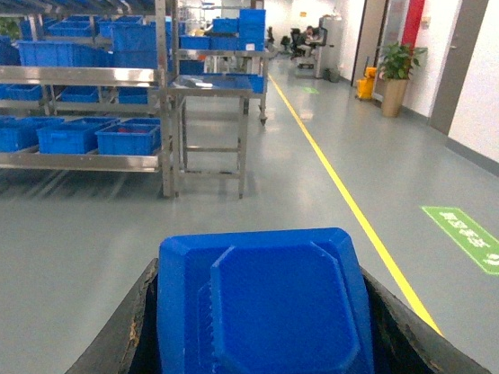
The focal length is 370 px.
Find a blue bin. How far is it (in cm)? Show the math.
Location: (236, 290)
Opposite edges: (157, 313), (369, 313)
Span in pixels = 369 - 157 = 212 px
Physical span: about 4.4 cm
Depth = focal length * physical span / span in pixels = 370 * 4.4 / 212 = 7.7 cm
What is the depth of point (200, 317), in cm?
6.9
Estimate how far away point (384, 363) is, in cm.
7.4
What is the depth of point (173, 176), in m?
2.52
